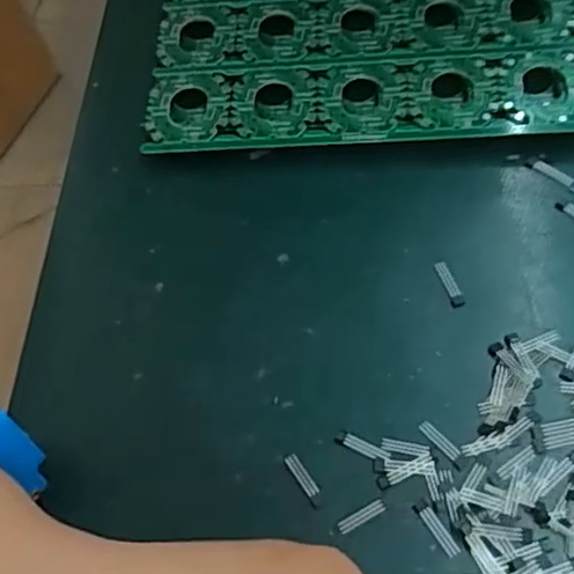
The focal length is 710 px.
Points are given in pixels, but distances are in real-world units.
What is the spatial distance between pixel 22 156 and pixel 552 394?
1.129 m

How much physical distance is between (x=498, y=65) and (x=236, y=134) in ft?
0.348

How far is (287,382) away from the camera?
9.21 inches

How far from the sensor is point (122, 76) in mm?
303

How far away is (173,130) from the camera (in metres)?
0.277

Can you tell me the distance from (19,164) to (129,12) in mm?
955

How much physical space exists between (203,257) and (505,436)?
0.119 metres

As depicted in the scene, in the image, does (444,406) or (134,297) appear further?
(134,297)

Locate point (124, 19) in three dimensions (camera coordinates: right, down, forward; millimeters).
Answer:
(-73, -120, 316)

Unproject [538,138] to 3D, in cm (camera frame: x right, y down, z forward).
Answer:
(9.4, -5.6, 26.3)

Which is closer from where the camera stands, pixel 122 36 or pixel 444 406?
pixel 444 406

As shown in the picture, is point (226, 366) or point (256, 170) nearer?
point (226, 366)

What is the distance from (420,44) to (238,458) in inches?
7.04

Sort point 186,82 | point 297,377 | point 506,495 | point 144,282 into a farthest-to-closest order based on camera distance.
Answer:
point 186,82 > point 144,282 > point 297,377 > point 506,495

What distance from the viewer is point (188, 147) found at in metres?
0.274

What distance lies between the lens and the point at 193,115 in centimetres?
28.3

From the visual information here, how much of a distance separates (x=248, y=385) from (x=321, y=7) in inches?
6.62

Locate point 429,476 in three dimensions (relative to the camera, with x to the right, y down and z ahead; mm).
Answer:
(43, 57, 215)

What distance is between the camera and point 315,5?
0.302 m

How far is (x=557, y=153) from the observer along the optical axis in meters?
0.262

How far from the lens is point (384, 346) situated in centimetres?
23.7

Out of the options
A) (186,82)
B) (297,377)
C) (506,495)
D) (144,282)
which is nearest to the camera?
(506,495)

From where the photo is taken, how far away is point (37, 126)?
3.856 ft
